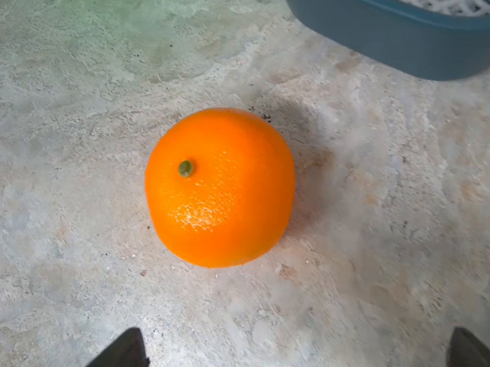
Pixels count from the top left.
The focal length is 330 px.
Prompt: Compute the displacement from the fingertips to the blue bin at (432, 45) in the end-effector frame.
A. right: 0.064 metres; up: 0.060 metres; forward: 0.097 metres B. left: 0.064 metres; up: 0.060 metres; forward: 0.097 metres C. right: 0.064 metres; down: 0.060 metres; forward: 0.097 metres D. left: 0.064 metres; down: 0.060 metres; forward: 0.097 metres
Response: A

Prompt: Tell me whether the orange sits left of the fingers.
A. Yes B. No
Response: A

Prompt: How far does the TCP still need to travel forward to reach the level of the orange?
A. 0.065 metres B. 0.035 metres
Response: A

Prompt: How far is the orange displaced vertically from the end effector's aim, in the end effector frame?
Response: Up: 0.013 metres.

